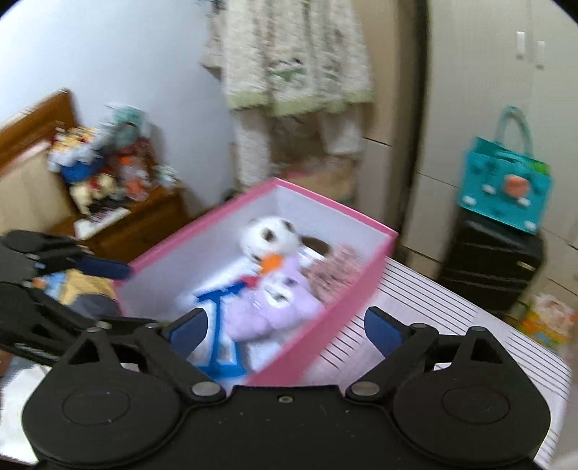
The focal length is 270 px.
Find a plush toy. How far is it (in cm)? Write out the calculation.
Position in the image: (281, 300)
Edges: (226, 326), (308, 283)
Span in pixels = √((308 - 226)² + (326 - 283)²) = 93 px
Actual span ≈ 9.6 cm
Distance from the camera = focal length × actual span / span in pixels = 270 × 9.6 / 93 = 27.9 cm
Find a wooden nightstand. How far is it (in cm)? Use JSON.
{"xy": [153, 219], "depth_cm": 92.3}
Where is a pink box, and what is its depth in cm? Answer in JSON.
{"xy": [177, 266], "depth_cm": 32.7}
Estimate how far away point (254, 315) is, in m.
0.259
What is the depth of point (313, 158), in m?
1.120
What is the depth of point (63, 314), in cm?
11.4
